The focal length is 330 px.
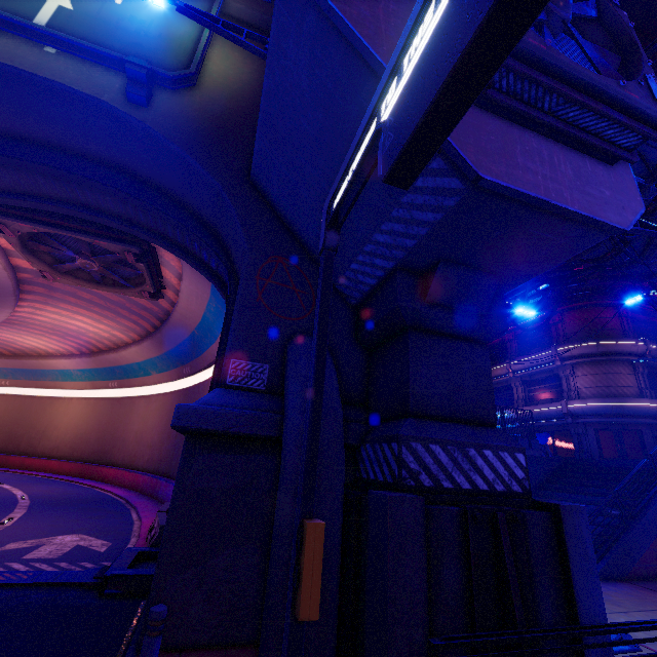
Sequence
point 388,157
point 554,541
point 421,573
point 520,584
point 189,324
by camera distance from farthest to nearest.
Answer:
point 189,324, point 554,541, point 520,584, point 421,573, point 388,157

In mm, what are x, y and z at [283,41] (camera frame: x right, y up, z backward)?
(-842, 5408, -6191)

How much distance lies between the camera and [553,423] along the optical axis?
1069 inches

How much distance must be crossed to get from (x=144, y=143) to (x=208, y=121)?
203cm

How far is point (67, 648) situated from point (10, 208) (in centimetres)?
1434

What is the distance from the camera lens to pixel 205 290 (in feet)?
52.1

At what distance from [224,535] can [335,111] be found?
27.2 ft

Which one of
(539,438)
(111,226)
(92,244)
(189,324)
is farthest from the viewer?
(539,438)

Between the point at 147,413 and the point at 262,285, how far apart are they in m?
26.6

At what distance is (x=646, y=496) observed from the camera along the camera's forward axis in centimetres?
1467

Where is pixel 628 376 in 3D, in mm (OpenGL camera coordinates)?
(23023, -3660, -25188)

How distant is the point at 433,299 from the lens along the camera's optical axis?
23.7ft

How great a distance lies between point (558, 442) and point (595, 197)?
28.7m

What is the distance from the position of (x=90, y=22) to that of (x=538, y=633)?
52.8ft

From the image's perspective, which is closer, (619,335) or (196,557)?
(196,557)

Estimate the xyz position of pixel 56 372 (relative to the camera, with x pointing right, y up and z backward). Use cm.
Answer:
(-3012, -484, -3644)

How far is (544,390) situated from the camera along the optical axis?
29.5m

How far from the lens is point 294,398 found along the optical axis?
675cm

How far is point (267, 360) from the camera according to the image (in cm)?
805

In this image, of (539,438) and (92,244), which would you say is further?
(539,438)

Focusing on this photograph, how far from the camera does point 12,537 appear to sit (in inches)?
455

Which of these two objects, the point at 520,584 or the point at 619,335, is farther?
the point at 619,335

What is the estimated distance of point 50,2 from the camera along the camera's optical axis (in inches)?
346
